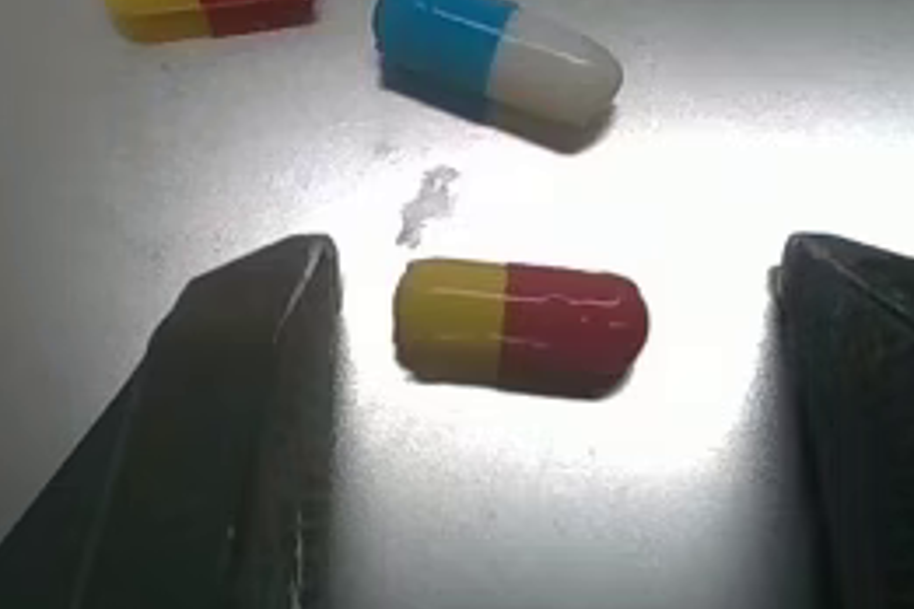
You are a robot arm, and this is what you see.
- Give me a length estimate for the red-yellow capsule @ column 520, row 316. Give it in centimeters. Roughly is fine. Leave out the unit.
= 2
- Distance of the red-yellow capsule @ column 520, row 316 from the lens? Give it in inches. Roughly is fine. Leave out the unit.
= 4
